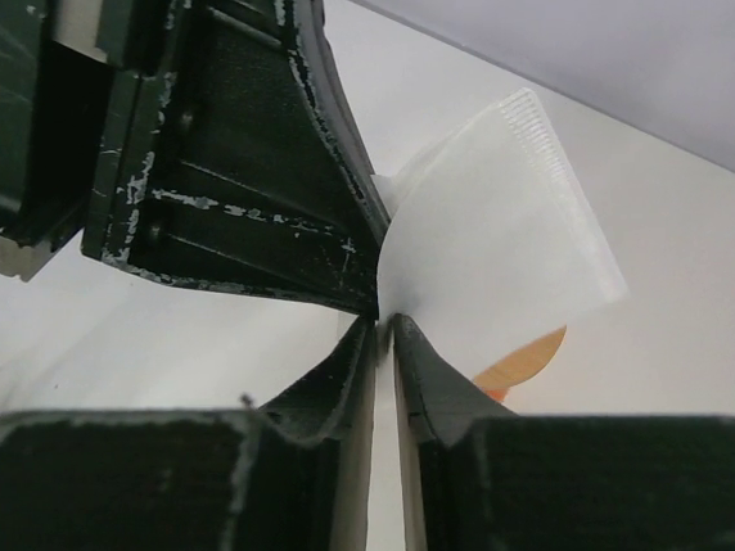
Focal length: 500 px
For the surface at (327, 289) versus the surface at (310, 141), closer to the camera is the surface at (310, 141).
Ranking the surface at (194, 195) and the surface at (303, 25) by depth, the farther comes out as the surface at (194, 195).
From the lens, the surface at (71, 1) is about eighty millimetres away.
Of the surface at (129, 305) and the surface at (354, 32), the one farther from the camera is the surface at (354, 32).
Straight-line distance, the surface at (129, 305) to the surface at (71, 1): four hundred ninety-one millimetres.
